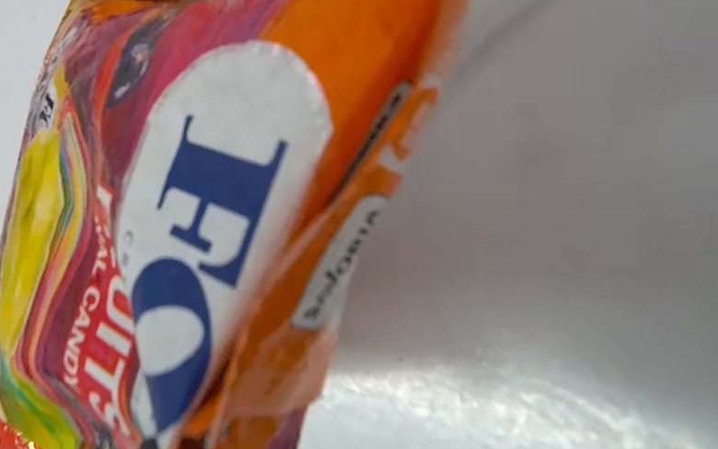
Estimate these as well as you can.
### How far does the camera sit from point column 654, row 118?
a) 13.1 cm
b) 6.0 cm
a) 13.1 cm

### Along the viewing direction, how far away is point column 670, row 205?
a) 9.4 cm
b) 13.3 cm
b) 13.3 cm

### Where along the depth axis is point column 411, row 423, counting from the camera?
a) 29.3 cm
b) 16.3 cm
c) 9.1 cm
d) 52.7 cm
b) 16.3 cm

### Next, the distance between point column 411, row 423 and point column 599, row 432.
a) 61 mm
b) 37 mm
b) 37 mm

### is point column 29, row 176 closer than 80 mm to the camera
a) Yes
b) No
b) No

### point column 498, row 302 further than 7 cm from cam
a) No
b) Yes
b) Yes

